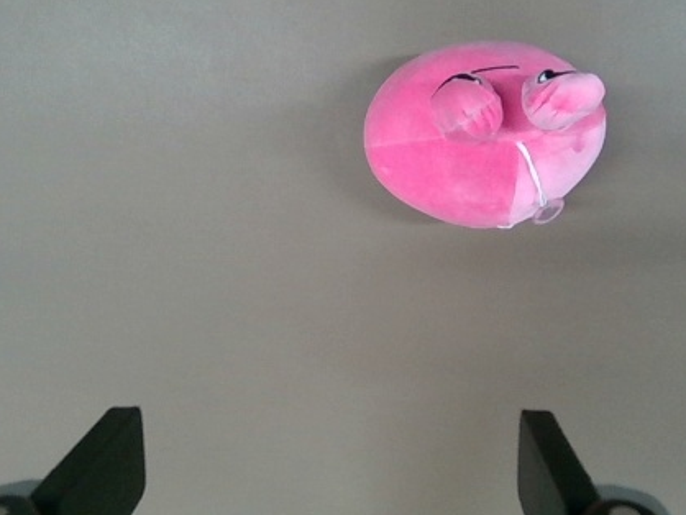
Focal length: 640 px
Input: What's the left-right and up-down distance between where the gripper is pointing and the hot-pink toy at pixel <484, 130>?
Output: 0.080m to the right and 0.089m up
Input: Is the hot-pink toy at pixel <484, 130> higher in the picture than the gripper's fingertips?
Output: yes
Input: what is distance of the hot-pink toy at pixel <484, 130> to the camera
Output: approximately 0.395m
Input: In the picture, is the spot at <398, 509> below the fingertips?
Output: yes
